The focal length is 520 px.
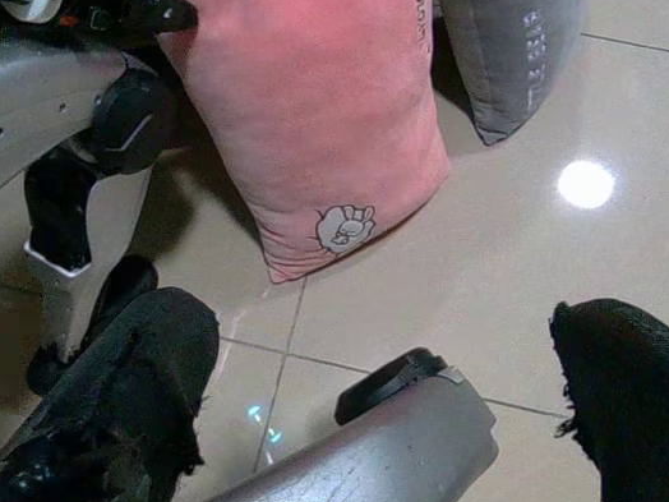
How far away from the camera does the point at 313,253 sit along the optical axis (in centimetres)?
61.5

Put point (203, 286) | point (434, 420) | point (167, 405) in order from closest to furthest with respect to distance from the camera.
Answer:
point (167, 405) → point (434, 420) → point (203, 286)

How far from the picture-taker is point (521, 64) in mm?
611

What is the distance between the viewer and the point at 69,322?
0.542 meters

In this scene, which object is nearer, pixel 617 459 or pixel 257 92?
pixel 617 459

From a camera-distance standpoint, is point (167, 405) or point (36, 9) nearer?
point (167, 405)

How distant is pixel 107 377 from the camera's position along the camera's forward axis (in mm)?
70

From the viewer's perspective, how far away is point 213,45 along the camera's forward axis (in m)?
0.406

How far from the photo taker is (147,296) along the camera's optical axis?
0.098 metres

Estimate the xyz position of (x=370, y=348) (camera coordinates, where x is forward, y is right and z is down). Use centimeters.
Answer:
(64.3, 4.4, 12.1)

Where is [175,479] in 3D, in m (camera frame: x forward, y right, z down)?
(0.079, -0.024, 0.035)

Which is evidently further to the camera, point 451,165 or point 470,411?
point 451,165

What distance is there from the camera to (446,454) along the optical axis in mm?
253

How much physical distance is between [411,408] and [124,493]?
0.214 m

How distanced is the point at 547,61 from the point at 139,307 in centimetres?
64.9

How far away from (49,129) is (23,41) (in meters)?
0.052

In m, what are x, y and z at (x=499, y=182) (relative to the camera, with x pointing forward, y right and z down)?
(0.693, 0.219, -0.091)

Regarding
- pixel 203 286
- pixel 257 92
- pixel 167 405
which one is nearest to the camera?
pixel 167 405

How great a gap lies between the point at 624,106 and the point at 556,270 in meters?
0.271

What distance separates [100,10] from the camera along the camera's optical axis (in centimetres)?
32.5

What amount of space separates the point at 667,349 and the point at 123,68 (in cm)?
41.3

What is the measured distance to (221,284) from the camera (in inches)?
26.39

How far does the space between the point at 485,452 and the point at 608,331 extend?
226 mm
